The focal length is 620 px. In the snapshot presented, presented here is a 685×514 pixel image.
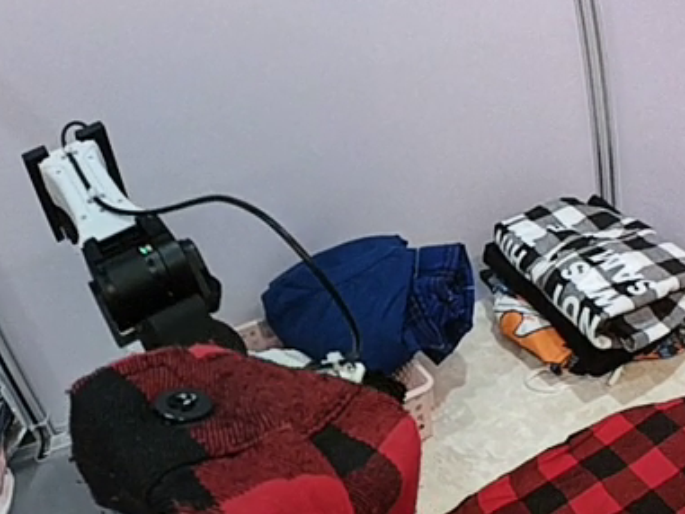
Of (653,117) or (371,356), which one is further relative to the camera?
(653,117)

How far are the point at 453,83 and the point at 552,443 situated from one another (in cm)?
52.8

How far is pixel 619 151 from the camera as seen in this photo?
3.195 ft

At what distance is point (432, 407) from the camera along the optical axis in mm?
754

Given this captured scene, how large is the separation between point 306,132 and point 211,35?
18.8cm

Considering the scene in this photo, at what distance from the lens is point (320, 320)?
2.598 feet

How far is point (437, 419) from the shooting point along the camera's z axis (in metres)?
0.731

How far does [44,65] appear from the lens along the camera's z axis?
2.275 ft

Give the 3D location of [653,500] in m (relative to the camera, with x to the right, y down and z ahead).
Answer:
(0.318, 0.233, 0.527)

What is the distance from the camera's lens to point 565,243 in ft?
2.572

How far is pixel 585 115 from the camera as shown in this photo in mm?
983

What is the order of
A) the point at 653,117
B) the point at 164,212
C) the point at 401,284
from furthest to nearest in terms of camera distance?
the point at 653,117 > the point at 164,212 > the point at 401,284

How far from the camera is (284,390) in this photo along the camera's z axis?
130 millimetres

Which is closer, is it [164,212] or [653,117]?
[164,212]

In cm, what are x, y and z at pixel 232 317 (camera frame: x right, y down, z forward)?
(-16.4, 9.0, 90.5)

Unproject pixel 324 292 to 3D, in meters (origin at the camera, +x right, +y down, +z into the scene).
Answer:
(-0.024, 0.046, 0.803)

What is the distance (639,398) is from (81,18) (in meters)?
0.832

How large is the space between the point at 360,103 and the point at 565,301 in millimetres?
388

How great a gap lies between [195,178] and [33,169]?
27.8 centimetres

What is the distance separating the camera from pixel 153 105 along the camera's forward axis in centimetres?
76.0

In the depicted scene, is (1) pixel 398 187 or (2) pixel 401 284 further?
(1) pixel 398 187

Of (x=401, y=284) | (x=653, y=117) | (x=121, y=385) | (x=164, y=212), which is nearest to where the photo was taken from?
(x=121, y=385)

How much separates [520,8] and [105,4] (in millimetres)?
605
